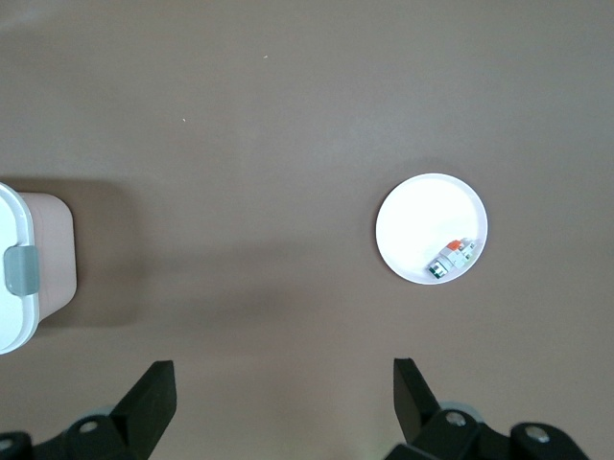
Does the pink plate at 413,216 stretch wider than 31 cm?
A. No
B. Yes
A
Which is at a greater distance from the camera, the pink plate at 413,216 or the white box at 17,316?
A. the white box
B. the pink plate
B
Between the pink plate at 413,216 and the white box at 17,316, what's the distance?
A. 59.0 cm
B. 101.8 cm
A
